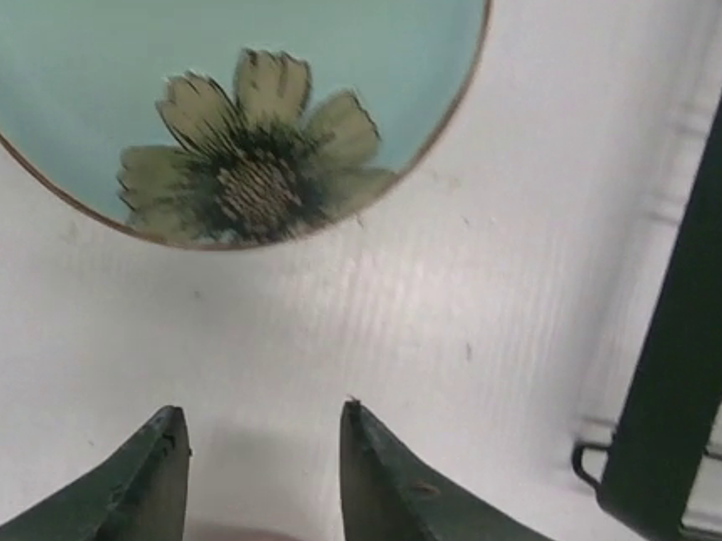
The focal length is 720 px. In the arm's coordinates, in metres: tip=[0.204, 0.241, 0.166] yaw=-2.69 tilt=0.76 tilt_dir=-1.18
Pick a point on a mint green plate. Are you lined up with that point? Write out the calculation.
Mint green plate: at (216, 69)
Going straight down, the gripper lands at: (247, 327)
Offset right in the image ≈ -0.011 m
Offset up in the image ≈ 0.100 m
Image right, in the arm's axes = (cos(yaw), sin(yaw)) = (cos(-2.69), sin(-2.69)) = (-0.900, -0.436)
Image up, in the arm's axes = (-sin(yaw), cos(yaw)) = (0.436, -0.900)
Move = offset right × image right + offset up × image up = -0.011 × (-0.900, -0.436) + 0.100 × (0.436, -0.900) = (0.053, -0.085) m
New position = tip + move = (0.204, 0.241) + (0.053, -0.085) = (0.257, 0.156) m
Length of the move = √(0.053² + (-0.085)²) = 0.100 m
Lined up (within 0.02 m)? 0.100 ≥ 0.02, so no
